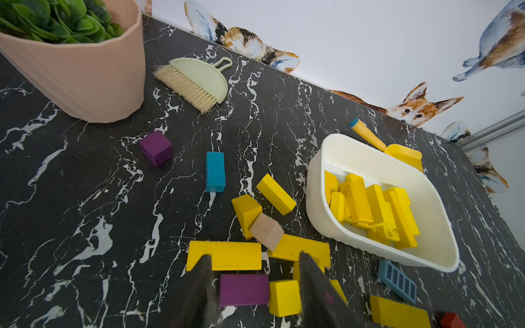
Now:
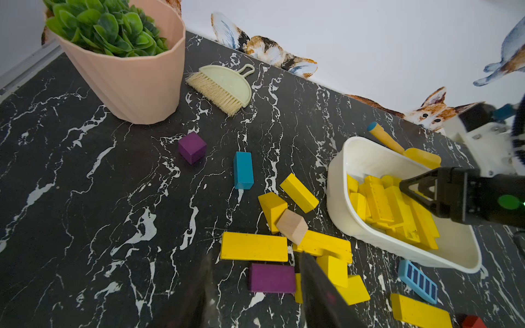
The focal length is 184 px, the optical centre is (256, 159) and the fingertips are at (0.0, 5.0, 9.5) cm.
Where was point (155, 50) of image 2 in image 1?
[104, 37]
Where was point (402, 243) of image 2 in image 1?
[379, 244]
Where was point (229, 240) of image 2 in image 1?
[196, 250]
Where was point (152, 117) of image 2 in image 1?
[110, 114]
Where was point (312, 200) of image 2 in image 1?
[289, 201]
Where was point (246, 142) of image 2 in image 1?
[220, 141]
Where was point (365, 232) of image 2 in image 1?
[343, 234]
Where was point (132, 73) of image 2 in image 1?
[73, 64]
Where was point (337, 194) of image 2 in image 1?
[315, 194]
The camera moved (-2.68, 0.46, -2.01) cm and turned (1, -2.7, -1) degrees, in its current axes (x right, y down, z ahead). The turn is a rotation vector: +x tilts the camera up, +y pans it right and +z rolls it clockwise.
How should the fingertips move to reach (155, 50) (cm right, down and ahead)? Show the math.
Same point in image 1: (104, 37)
Lens distortion: small
With the camera's turn undone = (104, 37) rotated by (-1, 2.7, 1) degrees = (122, 43)
Disparity in x = 122 − 155 = -33 px
Pixels from centre = 122 − 256 = -134 px
Depth = (focal length × move right − pixels from centre × move ahead) / disparity = (184 × (-2.68) − (-134) × (-2.01)) / (-33) = (-493.12 − 269.34) / (-33) = -762.46 / (-33) = 23.1 cm
Right of the camera ≈ -12.7 cm
Down from the camera ≈ -12.8 cm
Offset = (right, down, depth) − fingertips = (-12.7, -12.8, 23.1) − (0.0, 5.0, 9.5) = (-12.7, -17.8, 13.6) cm
Would the fingertips close on that exact spot? no
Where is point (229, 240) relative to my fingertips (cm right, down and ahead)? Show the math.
Same point in image 1: (196, 250)
Lens distortion: small
With the camera's turn undone = (196, 250) rotated by (-1, 2.7, 1) degrees = (203, 252)
Disparity in x = 203 − 229 = -26 px
Pixels from centre = 203 − 256 = -53 px
Depth = (focal length × move right − pixels from centre × move ahead) / disparity = (184 × (-2.68) − (-53) × (-2.01)) / (-26) = (-493.12 − 106.53) / (-26) = -599.65 / (-26) = 23.1 cm
Right of the camera ≈ -3.4 cm
Down from the camera ≈ 9.5 cm
Offset = (right, down, depth) − fingertips = (-3.4, 9.5, 23.1) − (0.0, 5.0, 9.5) = (-3.4, 4.5, 13.6) cm
Would the fingertips close on that exact spot? no
